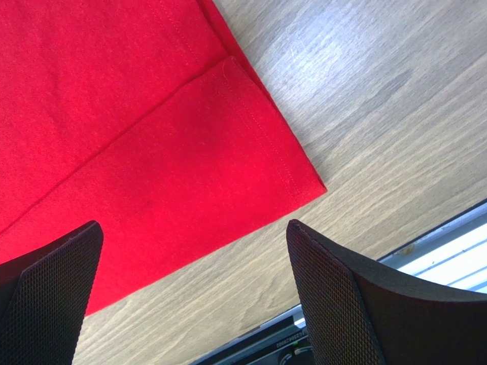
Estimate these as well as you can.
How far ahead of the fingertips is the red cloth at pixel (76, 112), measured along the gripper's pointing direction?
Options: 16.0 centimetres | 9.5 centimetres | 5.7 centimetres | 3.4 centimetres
9.5 centimetres
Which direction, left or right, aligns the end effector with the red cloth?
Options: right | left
left
